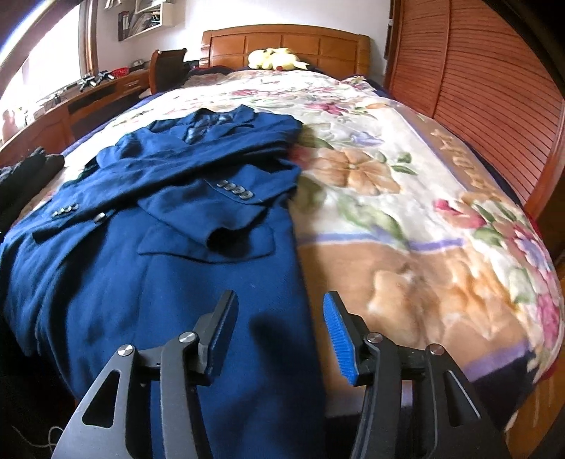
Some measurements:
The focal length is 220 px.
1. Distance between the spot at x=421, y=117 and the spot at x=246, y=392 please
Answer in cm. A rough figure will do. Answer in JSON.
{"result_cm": 74}
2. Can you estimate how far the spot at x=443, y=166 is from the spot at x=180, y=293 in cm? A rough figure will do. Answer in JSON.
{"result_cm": 48}
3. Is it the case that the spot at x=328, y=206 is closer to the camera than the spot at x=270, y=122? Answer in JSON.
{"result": true}
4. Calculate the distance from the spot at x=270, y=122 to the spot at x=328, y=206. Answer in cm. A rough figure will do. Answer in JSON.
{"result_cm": 29}
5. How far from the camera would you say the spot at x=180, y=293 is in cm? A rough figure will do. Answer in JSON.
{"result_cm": 14}
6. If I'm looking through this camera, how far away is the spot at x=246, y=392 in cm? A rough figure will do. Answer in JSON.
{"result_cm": 10}
